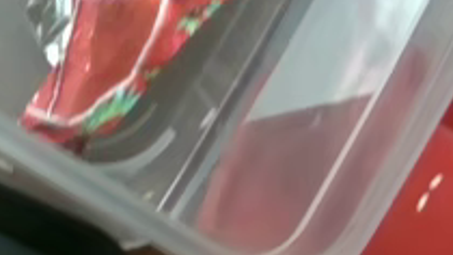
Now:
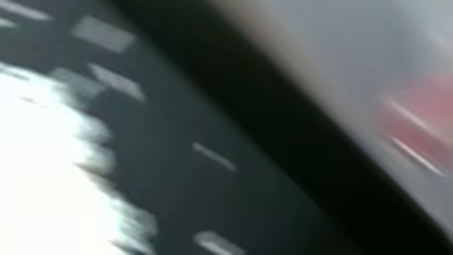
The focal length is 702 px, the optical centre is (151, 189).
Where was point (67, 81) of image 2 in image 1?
out of view
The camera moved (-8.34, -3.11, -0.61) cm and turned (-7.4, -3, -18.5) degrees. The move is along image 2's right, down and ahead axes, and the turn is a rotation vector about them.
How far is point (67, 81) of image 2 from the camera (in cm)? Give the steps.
Same point in image 1: out of view, so can't triangulate
Estimated depth ≈ 19.5 cm
